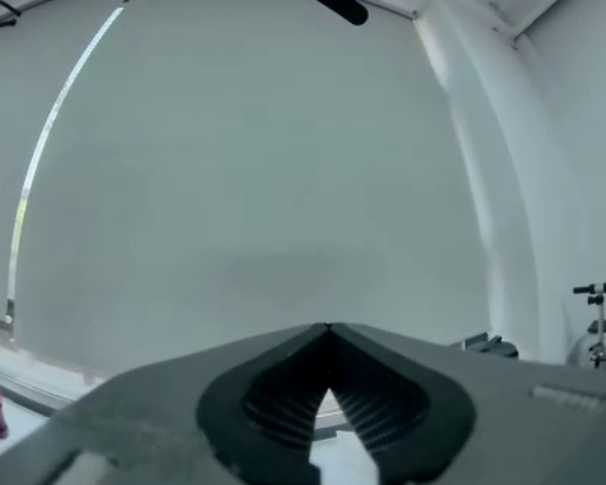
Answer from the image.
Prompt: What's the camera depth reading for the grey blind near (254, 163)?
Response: 65.1 cm

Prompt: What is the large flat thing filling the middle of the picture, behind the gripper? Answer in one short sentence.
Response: It looks like a pale grey window blind that is pulled down.

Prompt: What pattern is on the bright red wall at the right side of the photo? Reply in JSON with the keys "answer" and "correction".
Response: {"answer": null, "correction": "The wall at the right side is not bright red; it is plain and white or pale grey."}

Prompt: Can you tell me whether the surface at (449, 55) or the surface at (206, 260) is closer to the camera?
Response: the surface at (206, 260)

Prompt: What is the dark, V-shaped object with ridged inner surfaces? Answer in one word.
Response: Gripper

